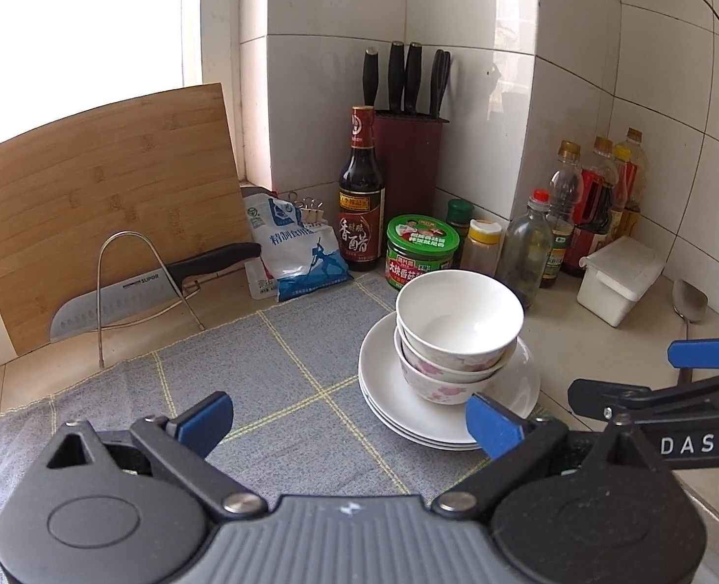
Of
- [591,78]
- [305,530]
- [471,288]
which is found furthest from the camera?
[591,78]

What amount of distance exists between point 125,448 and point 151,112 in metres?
0.426

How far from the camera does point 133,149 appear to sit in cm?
35.1

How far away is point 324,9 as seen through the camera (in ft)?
1.376

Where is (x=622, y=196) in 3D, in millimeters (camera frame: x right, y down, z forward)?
(500, -188, 547)

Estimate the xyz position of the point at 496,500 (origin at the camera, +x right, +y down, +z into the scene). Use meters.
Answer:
(0.027, 0.041, 0.060)

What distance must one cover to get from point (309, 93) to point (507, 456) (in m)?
0.539

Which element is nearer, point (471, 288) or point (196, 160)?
point (471, 288)

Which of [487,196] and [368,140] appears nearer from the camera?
[368,140]

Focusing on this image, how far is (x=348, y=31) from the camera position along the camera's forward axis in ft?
1.515

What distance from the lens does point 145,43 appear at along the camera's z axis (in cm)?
42.4

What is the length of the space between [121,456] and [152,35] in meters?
0.652

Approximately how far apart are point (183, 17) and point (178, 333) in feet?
1.723

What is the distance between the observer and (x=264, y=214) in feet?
1.599

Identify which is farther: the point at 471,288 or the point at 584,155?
the point at 584,155

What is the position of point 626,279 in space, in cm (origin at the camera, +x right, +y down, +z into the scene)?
(40.1, -2.3, 44.1)

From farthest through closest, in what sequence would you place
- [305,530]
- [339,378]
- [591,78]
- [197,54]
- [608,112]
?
1. [608,112]
2. [591,78]
3. [197,54]
4. [339,378]
5. [305,530]

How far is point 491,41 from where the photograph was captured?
0.404m

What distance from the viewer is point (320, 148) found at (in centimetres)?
54.4

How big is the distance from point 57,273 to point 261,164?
0.339 m

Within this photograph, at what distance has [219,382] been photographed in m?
0.365

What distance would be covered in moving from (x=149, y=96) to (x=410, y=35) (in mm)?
433

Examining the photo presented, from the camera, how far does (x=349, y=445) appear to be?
1.018ft
